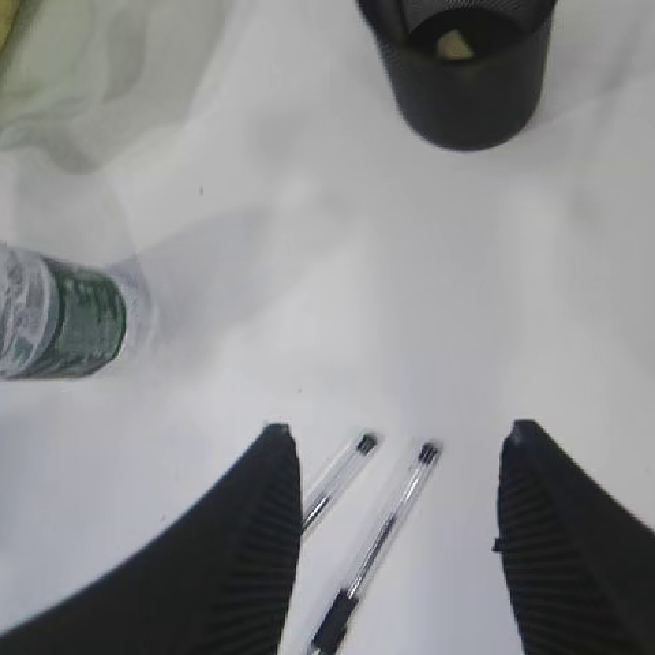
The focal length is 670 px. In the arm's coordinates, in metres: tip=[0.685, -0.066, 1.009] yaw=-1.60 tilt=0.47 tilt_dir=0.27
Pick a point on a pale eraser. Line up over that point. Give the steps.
Pale eraser: pixel (450, 44)
Spot straight below the gripper: (452, 359)
Offset right in the image: about 0.000 m
Offset up in the image: about 0.166 m
Image right, in the arm's axes = (cos(yaw), sin(yaw)) = (cos(-1.60), sin(-1.60)) = (-0.029, -1.000)
Image up, in the arm's axes = (-sin(yaw), cos(yaw)) = (1.000, -0.029)
Move = offset right * image right + offset up * image up = 0.000 * (-0.029, -1.000) + 0.166 * (1.000, -0.029) = (0.166, -0.005) m
Goal = tip + move = (0.685, -0.066) + (0.166, -0.005) = (0.851, -0.071) m
Length of the move = sqrt(0.166^2 + (-0.005)^2) = 0.166 m
Lined up before moving (within 0.02 m)? 0.166 >= 0.02, so no
